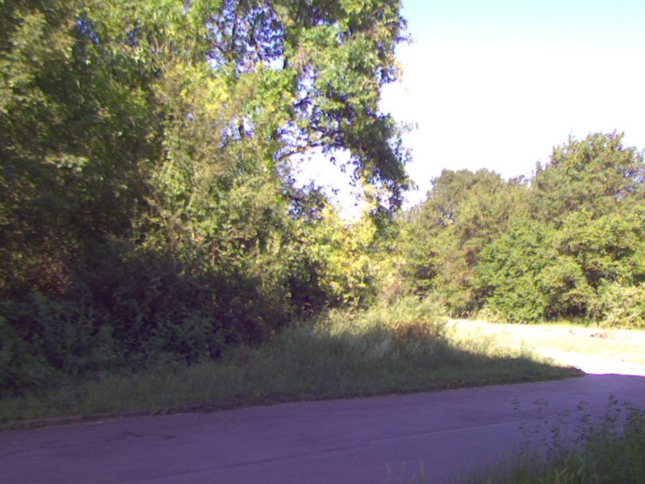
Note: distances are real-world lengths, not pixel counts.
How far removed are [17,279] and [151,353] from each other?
2.66m

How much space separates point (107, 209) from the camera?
525 inches

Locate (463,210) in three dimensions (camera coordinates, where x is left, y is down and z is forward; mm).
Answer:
(-9449, -1986, 48284)

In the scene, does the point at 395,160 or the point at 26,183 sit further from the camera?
the point at 395,160

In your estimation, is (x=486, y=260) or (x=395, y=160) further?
(x=486, y=260)

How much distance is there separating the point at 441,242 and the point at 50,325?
42.5 meters

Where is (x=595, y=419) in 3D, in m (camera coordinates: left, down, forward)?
(-3.38, 2.10, 8.63)

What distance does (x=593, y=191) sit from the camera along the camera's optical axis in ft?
146

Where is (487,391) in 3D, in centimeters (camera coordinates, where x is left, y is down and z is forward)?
(-246, 213, 1052)

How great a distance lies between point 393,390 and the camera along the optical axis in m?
10.1

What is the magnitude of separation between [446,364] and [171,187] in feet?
17.9

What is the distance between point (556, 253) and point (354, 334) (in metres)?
31.9

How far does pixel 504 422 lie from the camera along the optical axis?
837 cm

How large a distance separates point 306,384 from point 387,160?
884 centimetres

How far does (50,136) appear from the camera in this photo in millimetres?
11917

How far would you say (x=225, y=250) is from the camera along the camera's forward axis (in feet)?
40.5

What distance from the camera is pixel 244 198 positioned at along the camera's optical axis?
40.2 ft

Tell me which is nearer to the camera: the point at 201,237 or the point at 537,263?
the point at 201,237

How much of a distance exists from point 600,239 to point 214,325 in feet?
97.7

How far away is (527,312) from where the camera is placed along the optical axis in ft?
137

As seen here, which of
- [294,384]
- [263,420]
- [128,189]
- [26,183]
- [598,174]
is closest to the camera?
[263,420]

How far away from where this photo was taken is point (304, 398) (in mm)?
9141

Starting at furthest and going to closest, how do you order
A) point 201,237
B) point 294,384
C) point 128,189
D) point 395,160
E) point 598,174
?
point 598,174 → point 395,160 → point 128,189 → point 201,237 → point 294,384
